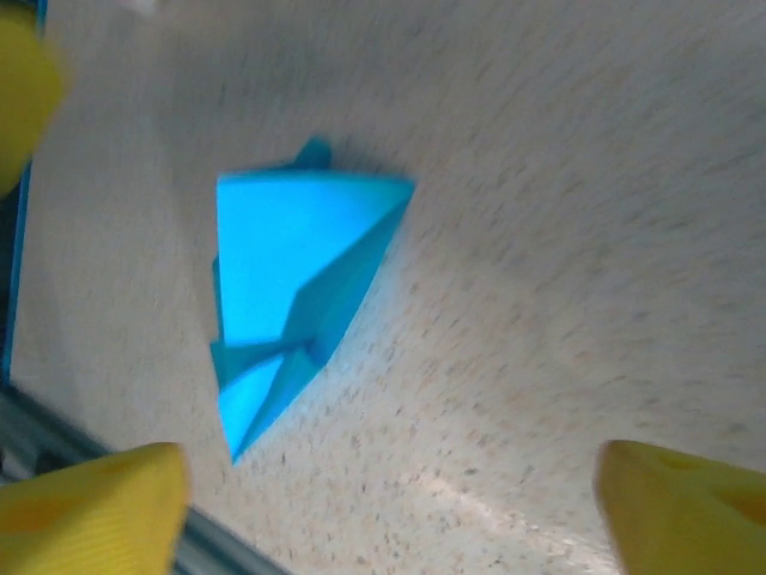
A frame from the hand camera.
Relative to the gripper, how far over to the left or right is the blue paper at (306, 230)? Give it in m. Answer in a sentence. In the left-right direction, the blue paper at (306, 230) is displaced from the claw by 0.041 meters left.
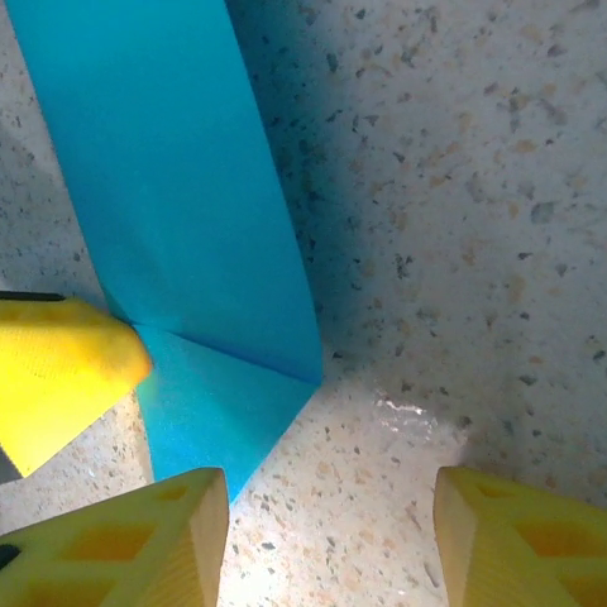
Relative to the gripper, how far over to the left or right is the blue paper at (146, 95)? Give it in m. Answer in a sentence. In the left-right direction, the blue paper at (146, 95) is displaced from the claw by 0.042 meters left.
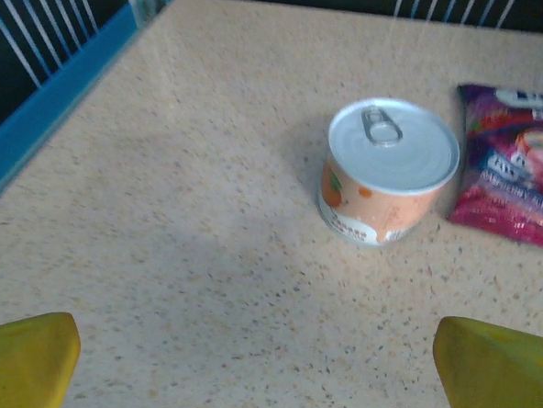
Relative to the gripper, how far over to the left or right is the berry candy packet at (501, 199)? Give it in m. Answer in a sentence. In the left-right direction, the berry candy packet at (501, 199) is displaced from the claw by 0.163 meters right.
